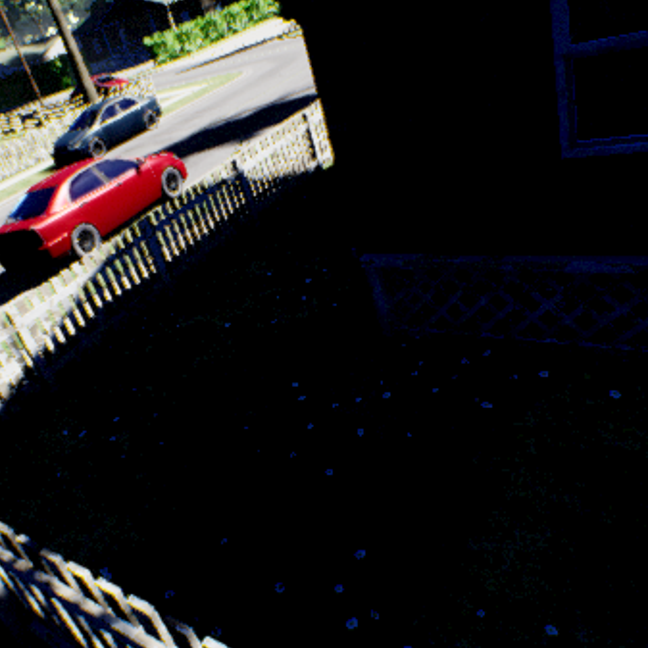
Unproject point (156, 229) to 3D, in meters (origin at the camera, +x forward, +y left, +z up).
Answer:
(9.34, 2.67, 1.49)

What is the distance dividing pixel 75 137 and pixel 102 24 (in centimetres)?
4984

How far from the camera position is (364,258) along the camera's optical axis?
660 centimetres

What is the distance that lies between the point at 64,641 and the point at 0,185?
22.3 m

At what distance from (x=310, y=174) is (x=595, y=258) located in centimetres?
824

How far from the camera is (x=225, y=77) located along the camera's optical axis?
100 ft

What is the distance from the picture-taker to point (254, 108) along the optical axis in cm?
2158

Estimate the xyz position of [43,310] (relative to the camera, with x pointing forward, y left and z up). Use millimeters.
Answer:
(7753, 3766, 186)

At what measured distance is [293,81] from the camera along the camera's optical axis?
953 inches

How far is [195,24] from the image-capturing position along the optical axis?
5209cm

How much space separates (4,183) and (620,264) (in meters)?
23.1

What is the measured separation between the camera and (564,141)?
5.11 m

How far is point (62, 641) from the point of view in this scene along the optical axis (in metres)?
4.19

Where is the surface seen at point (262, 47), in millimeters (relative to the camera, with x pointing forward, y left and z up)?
(39213, 4210, 18011)

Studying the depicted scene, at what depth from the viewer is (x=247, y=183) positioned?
36.2 feet

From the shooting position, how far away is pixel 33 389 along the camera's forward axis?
773 cm
